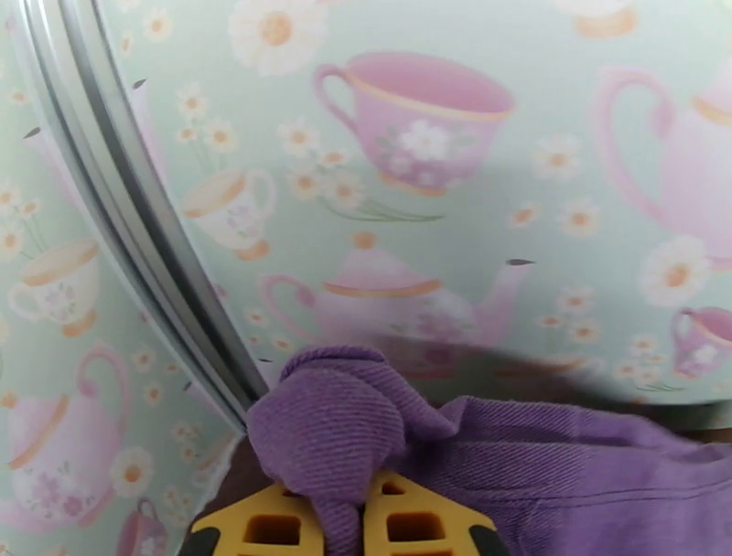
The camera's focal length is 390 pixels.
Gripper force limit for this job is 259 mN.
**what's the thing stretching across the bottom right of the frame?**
It's a piece of purple ribbed fabric, possibly a garment.

**Distance of the metal corner post at [128, 238] relative to pixel [453, 240] (mm)? Answer in JSON.**
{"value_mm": 158}

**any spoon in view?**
No, no spoon here.

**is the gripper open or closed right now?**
It's mostly closed, with its jaws pinching some material.

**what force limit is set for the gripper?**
The gripper force limit is 259 mN.

